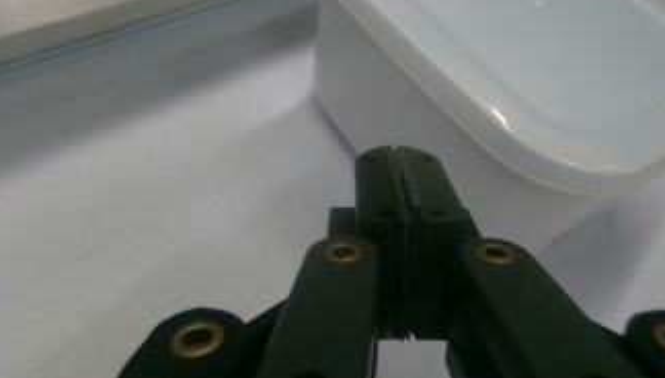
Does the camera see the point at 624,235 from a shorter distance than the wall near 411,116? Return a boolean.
false
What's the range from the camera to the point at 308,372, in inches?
approx. 2.1 in
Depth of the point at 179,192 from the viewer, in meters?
approx. 0.153 m
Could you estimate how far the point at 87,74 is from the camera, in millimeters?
approx. 179 mm
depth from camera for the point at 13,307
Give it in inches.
approx. 4.9 in
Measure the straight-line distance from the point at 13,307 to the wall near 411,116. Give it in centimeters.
approx. 12.3 cm
